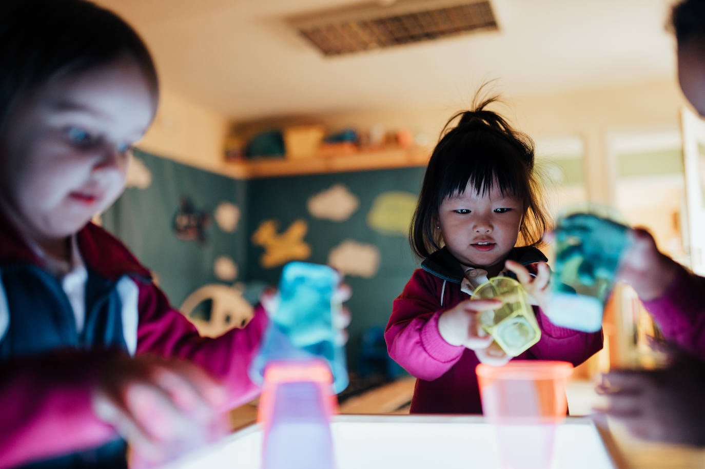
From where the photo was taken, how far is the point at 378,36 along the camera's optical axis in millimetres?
2400

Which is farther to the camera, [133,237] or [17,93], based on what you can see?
[133,237]

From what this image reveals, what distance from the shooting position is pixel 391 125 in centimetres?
347

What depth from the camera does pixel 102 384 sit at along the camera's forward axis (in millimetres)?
364

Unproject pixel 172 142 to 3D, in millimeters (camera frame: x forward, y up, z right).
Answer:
(3225, 543, -1069)

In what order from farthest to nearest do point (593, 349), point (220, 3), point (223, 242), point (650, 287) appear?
point (223, 242)
point (220, 3)
point (593, 349)
point (650, 287)

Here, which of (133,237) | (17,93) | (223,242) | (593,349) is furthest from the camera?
(223,242)

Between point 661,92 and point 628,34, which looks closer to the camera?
point 628,34

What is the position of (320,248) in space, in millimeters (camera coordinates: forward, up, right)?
(3545, -89, -209)

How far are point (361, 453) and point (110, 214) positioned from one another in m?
2.39

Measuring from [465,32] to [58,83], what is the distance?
2.16 meters

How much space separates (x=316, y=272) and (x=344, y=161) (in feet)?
9.66

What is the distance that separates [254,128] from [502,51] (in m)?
1.83

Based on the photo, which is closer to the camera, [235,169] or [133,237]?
[133,237]

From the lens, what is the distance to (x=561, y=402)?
0.45 metres

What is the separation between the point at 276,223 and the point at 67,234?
10.4 ft

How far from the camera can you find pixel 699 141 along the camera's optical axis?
2523mm

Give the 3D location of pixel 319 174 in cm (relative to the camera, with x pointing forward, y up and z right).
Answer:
(354, 39, -22)

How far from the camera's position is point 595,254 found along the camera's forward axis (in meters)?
0.54

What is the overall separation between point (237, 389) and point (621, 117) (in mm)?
3132

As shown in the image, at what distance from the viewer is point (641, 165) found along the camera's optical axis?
4.20 metres

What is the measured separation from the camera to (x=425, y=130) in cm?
335

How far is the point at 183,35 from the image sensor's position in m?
2.45
